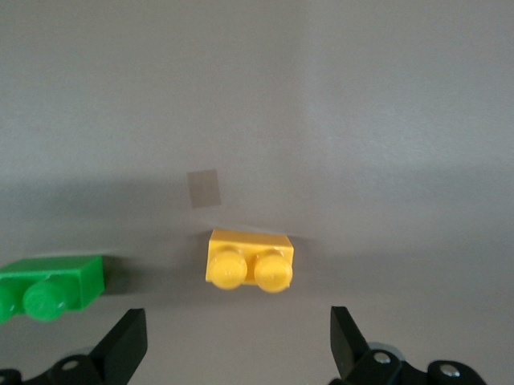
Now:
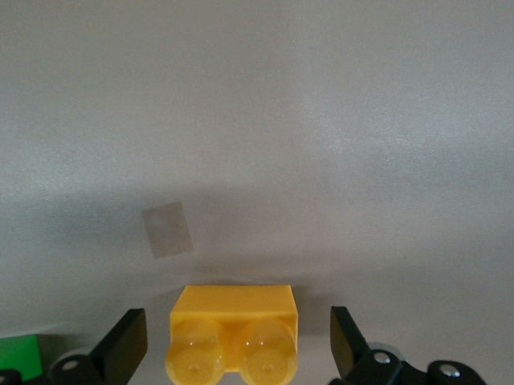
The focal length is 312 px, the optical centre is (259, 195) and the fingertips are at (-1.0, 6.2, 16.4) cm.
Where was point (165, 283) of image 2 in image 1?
[198, 227]
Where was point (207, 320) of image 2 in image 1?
[233, 247]
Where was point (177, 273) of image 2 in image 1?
[208, 220]
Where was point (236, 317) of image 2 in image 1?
[252, 247]
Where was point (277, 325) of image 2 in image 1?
[279, 254]
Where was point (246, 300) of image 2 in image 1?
[258, 240]
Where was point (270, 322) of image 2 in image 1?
[274, 252]
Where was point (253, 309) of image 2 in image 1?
[263, 244]
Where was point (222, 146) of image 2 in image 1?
[249, 133]
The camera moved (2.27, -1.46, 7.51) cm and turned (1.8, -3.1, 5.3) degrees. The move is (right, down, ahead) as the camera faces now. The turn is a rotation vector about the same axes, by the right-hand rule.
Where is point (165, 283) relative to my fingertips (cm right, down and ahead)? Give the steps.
In image 1: (198, 227)
Lens distortion: small
With the camera's turn undone = (198, 227) rotated by (-1.8, 3.1, -5.3) degrees = (219, 241)
Disparity in x = 219 - 165 = 54 px
Pixels from centre = 219 - 259 = -40 px
Depth = (focal length * move right - pixels from centre * move ahead) / disparity = (312 * 2.27 - (-40) * 7.51) / 54 = (708.24 - (-300.4)) / 54 = 1008.64 / 54 = 18.7 cm
Right of the camera = (x - centre x) * depth / focal length = (165 - 259) * 18.7 / 312 = -5.6 cm
Down from the camera = (y - centre y) * depth / focal length = (283 - 195) * 18.7 / 312 = 5.3 cm
From the fingertips = (right, down, depth) - fingertips = (-5.6, 5.3, 18.7) - (-1.0, 6.2, 16.4) = (-4.6, -0.9, 2.3) cm
Between the fingers? no
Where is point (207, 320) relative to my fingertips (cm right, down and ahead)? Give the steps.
In image 1: (233, 247)
Lens distortion: small
With the camera's turn undone = (233, 247) rotated by (-1.8, 3.1, -5.3) degrees = (255, 258)
Disparity in y = 258 - 320 = -62 px
Pixels from centre = 258 - 195 = 63 px
Depth = (focal length * move down - pixels from centre * move ahead) / disparity = (312 * (-1.46) - 63 * 7.51) / (-62) = (-455.52 - 473.13) / (-62) = -928.65 / (-62) = 15.0 cm
Right of the camera = (x - centre x) * depth / focal length = (207 - 259) * 15.0 / 312 = -2.5 cm
Down from the camera = (y - centre y) * depth / focal length = (320 - 195) * 15.0 / 312 = 6.0 cm
From the fingertips = (right, down, depth) - fingertips = (-2.5, 6.0, 15.0) - (-1.0, 6.2, 16.4) = (-1.5, -0.2, -1.4) cm
Between the fingers? yes
